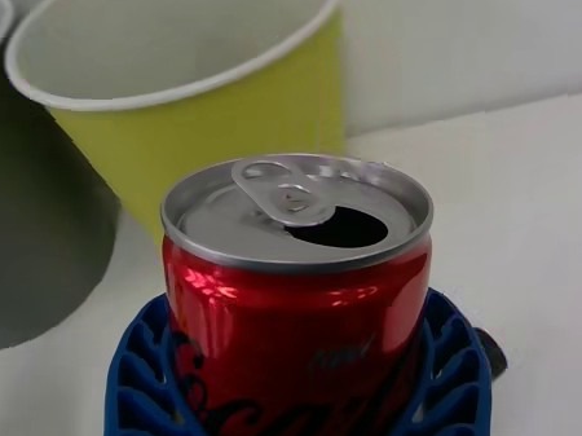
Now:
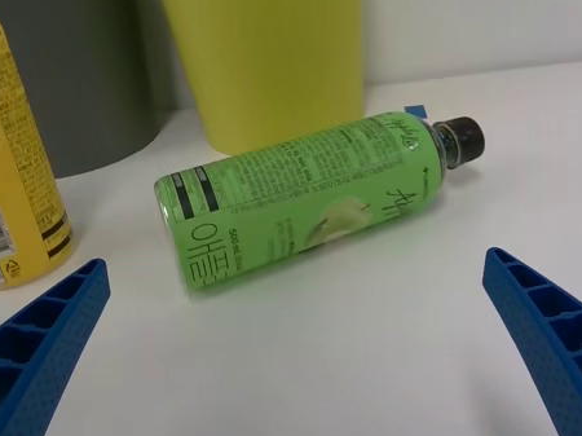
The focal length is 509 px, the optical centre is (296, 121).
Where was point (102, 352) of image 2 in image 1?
out of view
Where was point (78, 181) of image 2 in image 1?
[40, 354]
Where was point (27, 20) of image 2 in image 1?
out of view
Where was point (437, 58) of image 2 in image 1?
[418, 102]
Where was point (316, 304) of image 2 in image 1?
out of view
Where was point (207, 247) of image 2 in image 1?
out of view
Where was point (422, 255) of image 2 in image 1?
out of view
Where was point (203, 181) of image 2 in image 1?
out of view
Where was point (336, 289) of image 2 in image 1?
out of view
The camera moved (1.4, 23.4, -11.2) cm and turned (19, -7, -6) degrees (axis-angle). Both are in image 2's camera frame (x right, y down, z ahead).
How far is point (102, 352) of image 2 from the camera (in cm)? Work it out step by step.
Match in image 1: out of view, so can't triangulate
Estimated depth ≈ 24.8 cm
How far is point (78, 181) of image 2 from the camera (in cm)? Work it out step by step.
Match in image 1: (40, 354)
Lens distortion: small
With the camera's turn undone = (40, 354) rotated by (-19, 7, 6) degrees = (30, 546)
Disparity in y = 546 - 181 = 365 px
Pixels from centre = 546 - 121 = 425 px
Depth = (focal length × move down - pixels from centre × move ahead) / disparity = (509 × 23.4 - 425 × (-11.2)) / 365 = (11910.6 - (-4760)) / 365 = 16670.6 / 365 = 45.7 cm
